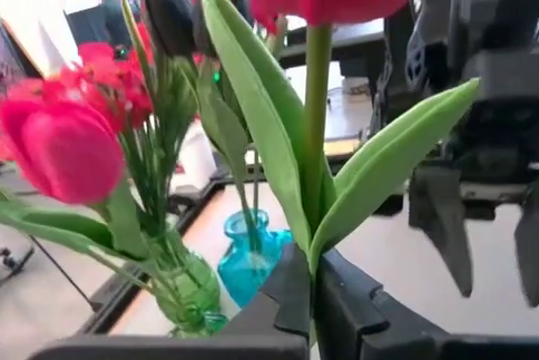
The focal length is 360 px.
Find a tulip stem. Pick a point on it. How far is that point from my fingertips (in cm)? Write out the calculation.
Where the fingertips would meet: at (310, 267), depth: about 11.0 cm
Tulip stem: at (316, 32), depth: about 8.3 cm
Forward = object depth - fingertip depth = 8.3 - 11.0 = -2.7 cm
Right of the fingertips: about -0.1 cm
Down from the fingertips: about -5.9 cm
Straight-line distance = sqrt(forward^2 + right^2 + down^2) = sqrt((-2.7)^2 + (-0.1)^2 + (-5.9)^2) = 6.5 cm
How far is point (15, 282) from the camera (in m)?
2.545
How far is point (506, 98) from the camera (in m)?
0.205
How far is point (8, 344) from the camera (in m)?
1.963
